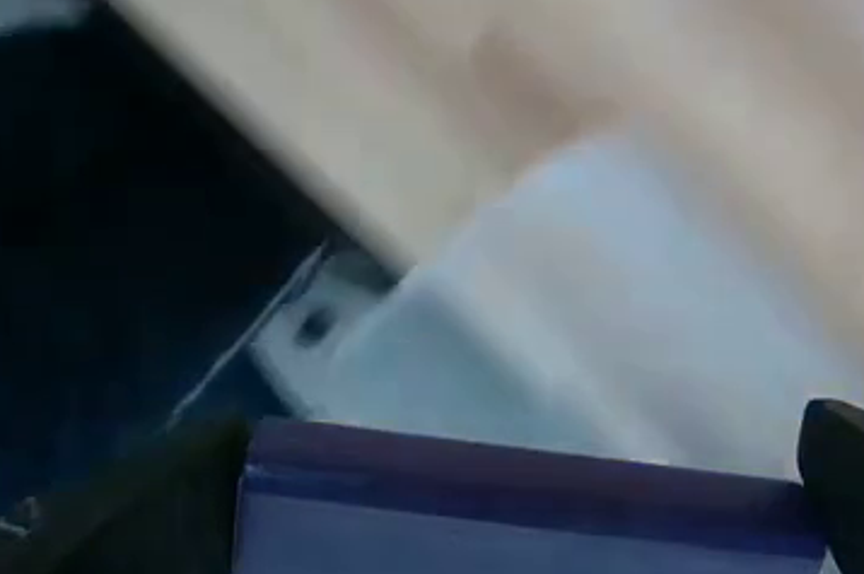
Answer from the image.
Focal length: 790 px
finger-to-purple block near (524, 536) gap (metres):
0.016
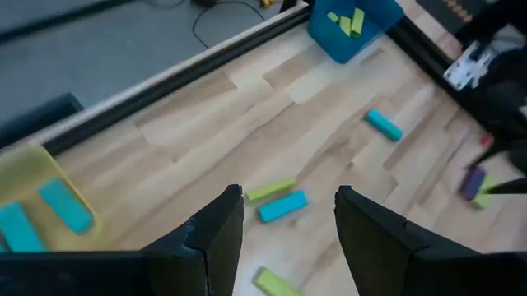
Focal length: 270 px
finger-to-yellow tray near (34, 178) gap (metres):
0.371
